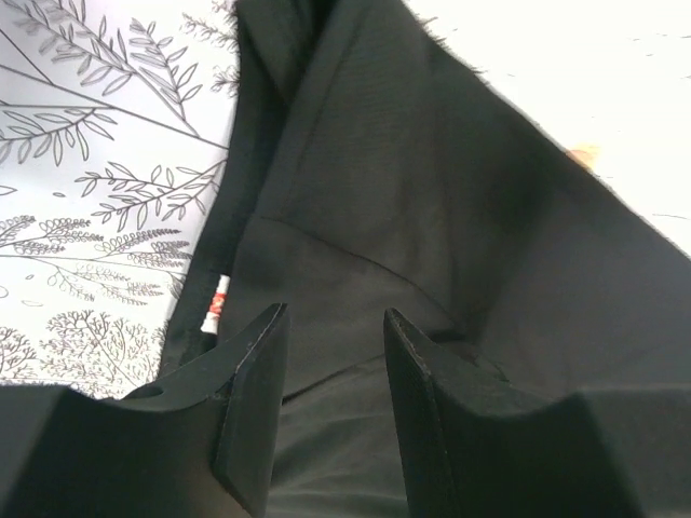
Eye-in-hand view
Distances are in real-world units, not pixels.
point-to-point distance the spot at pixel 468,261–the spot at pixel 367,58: 99 millimeters
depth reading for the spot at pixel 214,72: 124 millimeters
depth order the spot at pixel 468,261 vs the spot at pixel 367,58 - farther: The spot at pixel 468,261
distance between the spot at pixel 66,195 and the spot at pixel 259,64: 74 millimeters
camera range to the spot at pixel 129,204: 139 millimeters
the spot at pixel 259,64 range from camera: 125 millimeters
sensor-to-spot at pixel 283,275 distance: 165 millimeters
